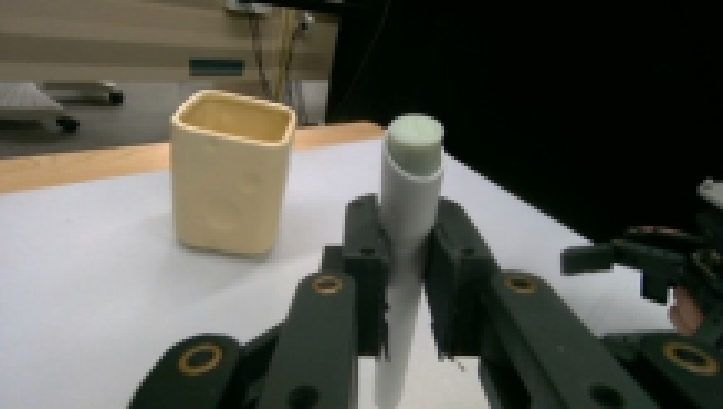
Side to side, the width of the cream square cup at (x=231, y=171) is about 0.080 m.
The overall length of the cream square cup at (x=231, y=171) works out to 0.129 m.
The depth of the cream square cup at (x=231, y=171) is 0.258 m.
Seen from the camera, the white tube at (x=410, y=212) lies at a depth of 0.086 m.
